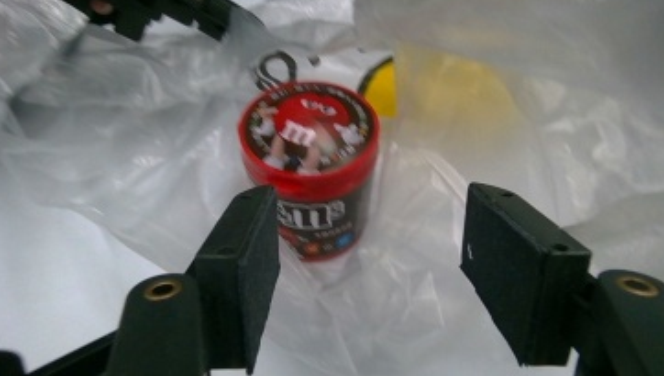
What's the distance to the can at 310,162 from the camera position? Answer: The estimated depth of the can at 310,162 from the camera is 17 cm.
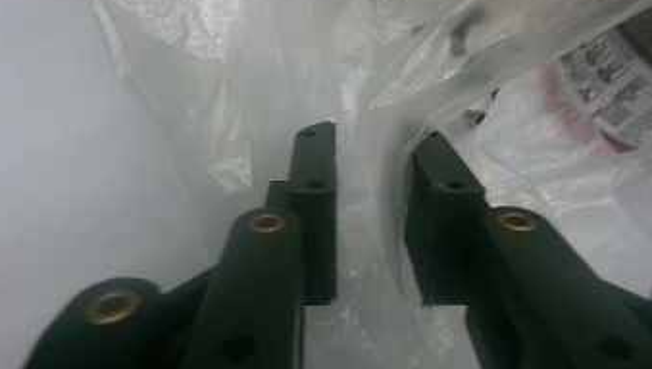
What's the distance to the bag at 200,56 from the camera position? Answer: The estimated depth of the bag at 200,56 from the camera is 14 cm.
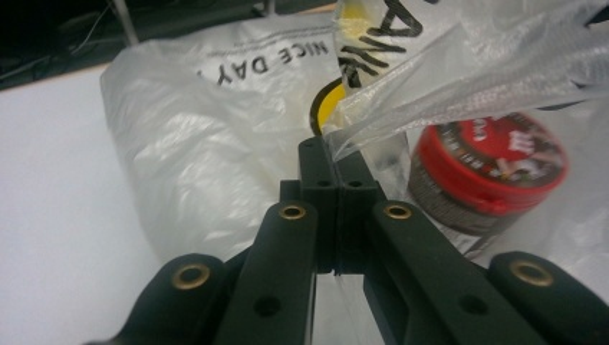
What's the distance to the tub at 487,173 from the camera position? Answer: The estimated depth of the tub at 487,173 from the camera is 14 cm.
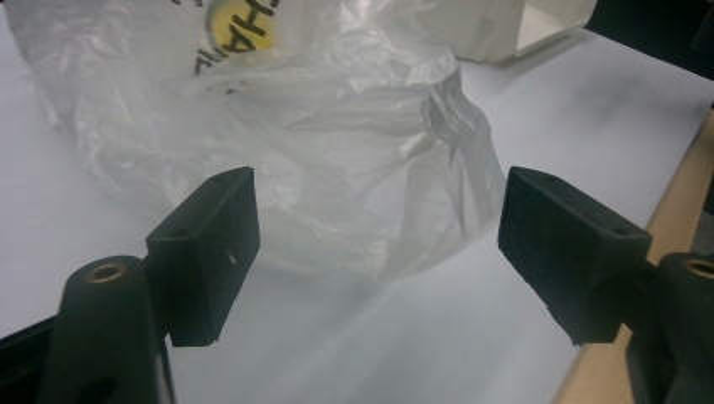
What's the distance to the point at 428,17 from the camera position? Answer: The estimated depth of the point at 428,17 from the camera is 40 cm.
